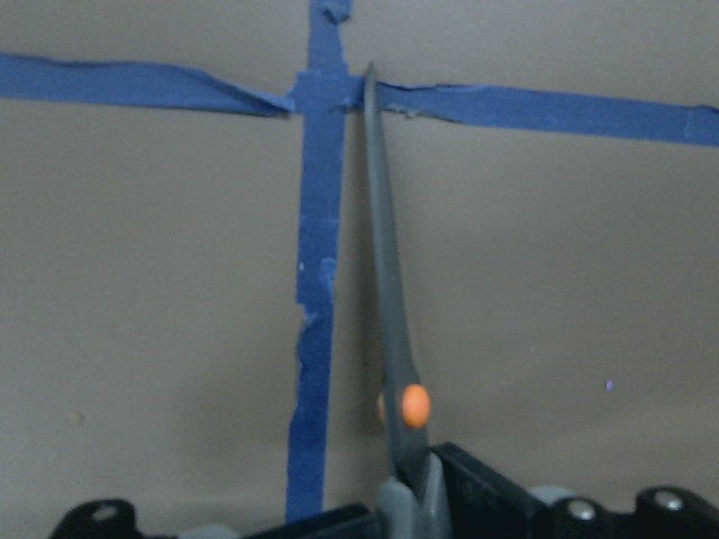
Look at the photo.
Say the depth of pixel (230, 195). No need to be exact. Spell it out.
one hundred twenty-six millimetres

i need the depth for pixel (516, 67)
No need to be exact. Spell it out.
one hundred thirty-two millimetres

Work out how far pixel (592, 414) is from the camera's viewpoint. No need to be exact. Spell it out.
one hundred fifty millimetres

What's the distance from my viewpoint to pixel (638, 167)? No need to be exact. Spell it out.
one hundred forty-one millimetres

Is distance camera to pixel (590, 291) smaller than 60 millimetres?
no

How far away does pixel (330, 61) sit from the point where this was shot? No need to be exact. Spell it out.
one hundred twenty-five millimetres

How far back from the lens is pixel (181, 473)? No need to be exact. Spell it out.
one hundred thirty-four millimetres

